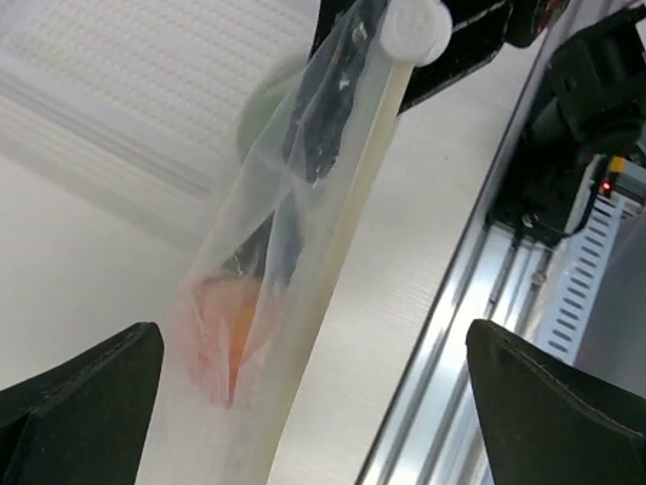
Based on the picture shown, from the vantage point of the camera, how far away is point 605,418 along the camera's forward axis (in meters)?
0.082

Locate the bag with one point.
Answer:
(273, 278)

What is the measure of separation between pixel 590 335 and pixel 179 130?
40.6 centimetres

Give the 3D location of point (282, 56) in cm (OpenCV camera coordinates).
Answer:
(-3.9, -17.5, 53.2)

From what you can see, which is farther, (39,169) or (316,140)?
(39,169)

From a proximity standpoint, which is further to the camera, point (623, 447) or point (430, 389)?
point (430, 389)

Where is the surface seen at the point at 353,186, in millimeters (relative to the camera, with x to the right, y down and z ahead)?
(8, -14, 145)

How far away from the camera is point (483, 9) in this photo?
168 millimetres

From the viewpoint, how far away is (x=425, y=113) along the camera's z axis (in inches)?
21.12

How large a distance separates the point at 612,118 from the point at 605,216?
0.136 meters

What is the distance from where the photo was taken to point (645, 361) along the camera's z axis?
19.25 inches

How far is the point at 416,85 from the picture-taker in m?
0.180

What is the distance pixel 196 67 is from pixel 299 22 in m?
0.110

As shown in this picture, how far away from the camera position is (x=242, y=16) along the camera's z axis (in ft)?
1.772

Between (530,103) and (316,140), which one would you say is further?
(530,103)

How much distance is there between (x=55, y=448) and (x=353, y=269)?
0.402 metres

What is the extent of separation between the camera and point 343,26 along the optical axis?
0.148 metres

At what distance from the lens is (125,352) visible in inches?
4.71
